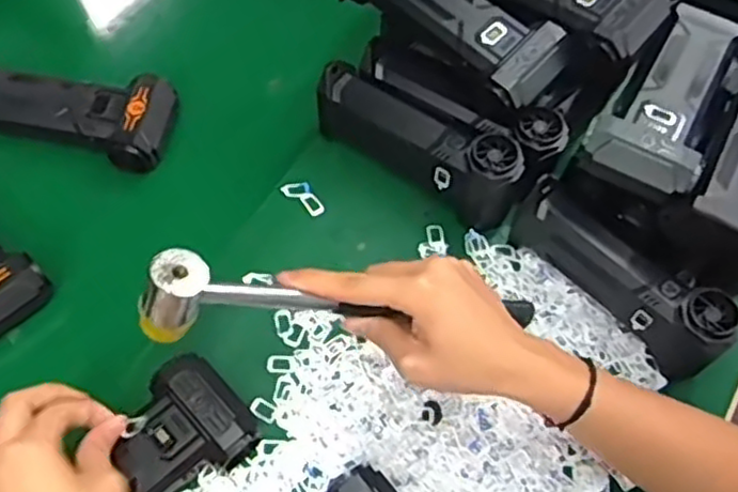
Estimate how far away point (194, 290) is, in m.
0.405
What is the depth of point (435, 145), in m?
0.503
